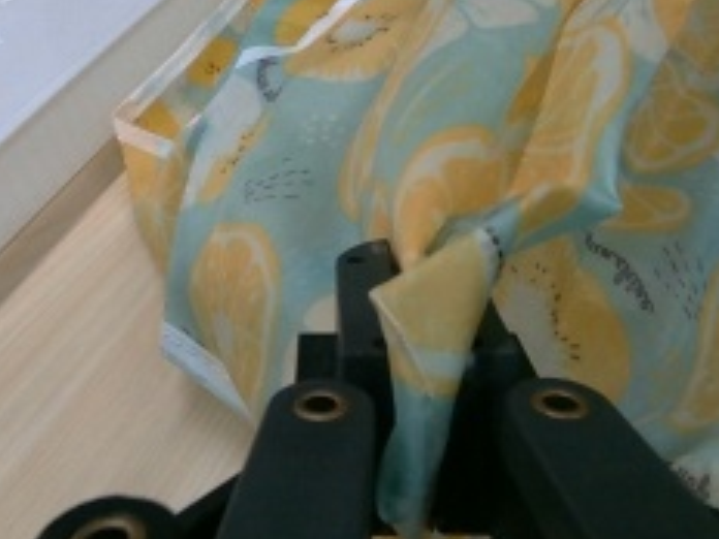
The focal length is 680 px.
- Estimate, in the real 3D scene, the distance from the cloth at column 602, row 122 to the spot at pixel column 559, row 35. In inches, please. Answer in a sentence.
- The segment joining the cloth at column 602, row 122 and the spot at pixel column 559, row 35 has a length of 1.3 in.
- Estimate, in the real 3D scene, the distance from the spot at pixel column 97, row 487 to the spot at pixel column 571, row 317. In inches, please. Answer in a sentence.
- The segment joining the spot at pixel column 97, row 487 and the spot at pixel column 571, row 317 has a length of 5.2 in.
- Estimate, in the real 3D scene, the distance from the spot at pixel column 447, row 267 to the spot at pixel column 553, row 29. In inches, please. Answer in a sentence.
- The segment joining the spot at pixel column 447, row 267 and the spot at pixel column 553, row 29 has a length of 2.3 in.
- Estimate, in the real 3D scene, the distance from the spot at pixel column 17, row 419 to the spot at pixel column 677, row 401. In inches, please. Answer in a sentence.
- The segment joining the spot at pixel column 17, row 419 and the spot at pixel column 677, row 401 has a length of 6.7 in.
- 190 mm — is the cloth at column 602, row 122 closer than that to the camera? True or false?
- true
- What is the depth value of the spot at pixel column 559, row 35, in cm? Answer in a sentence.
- The spot at pixel column 559, row 35 lies at roughly 11.8 cm from the camera.
